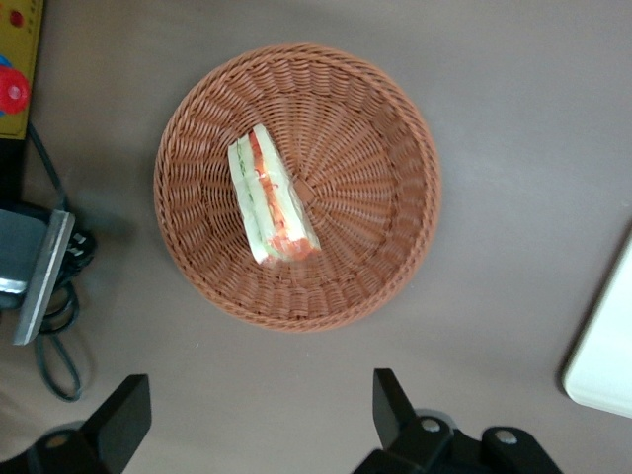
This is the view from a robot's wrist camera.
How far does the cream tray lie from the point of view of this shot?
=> approx. 48.6 cm
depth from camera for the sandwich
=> approx. 34.4 cm
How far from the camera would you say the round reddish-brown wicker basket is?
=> approx. 43.7 cm
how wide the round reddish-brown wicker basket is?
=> approx. 29.2 cm
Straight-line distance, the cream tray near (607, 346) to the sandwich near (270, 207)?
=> approx. 46.6 cm
